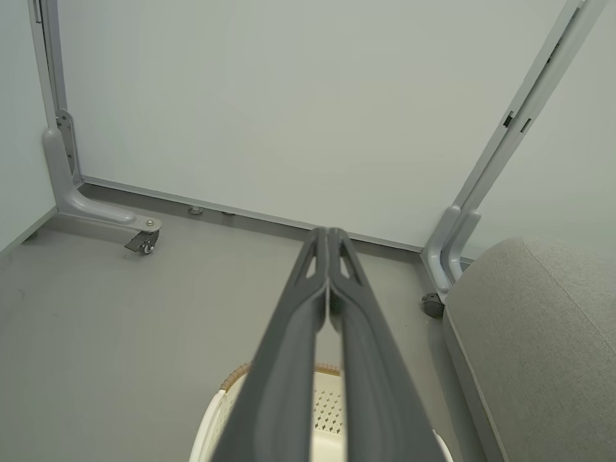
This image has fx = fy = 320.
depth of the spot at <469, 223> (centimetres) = 84.7
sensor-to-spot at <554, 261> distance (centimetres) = 50.3
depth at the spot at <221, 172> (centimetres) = 77.1
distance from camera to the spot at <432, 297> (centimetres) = 80.7
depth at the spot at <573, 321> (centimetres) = 42.0
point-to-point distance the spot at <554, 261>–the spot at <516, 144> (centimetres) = 35.6
